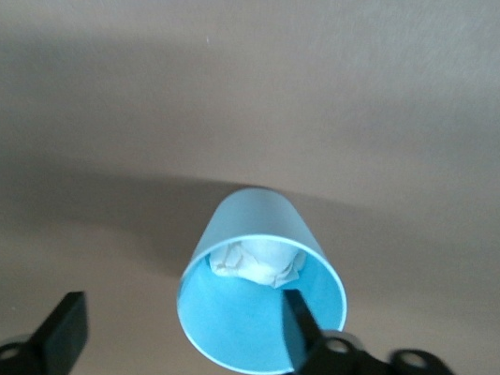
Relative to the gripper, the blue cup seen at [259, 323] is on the right.
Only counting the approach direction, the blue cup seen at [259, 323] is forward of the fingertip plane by 0.030 m.
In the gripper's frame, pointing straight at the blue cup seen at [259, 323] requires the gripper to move down.
